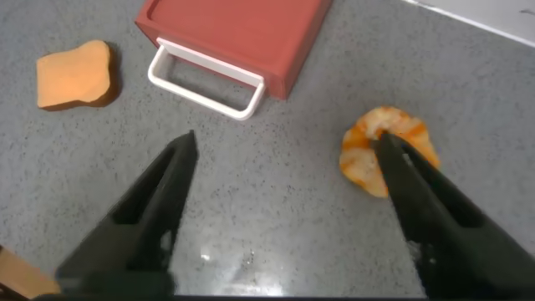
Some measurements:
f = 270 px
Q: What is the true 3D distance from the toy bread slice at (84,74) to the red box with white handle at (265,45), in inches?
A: 10.5 inches.
